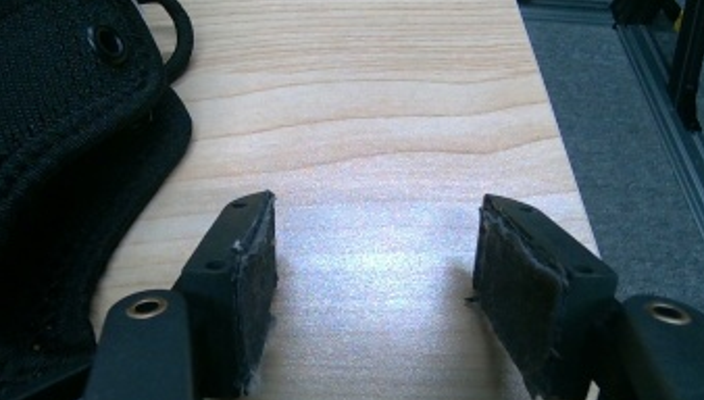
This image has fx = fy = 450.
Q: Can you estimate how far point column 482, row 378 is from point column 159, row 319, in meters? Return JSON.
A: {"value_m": 0.075}
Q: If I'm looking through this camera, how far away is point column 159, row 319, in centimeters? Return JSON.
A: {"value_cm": 6.1}
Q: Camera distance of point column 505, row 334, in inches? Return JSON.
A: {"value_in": 3.4}
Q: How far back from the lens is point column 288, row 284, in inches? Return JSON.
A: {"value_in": 4.4}
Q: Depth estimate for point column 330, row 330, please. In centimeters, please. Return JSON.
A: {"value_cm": 10.7}
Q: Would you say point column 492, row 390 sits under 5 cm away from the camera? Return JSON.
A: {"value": false}
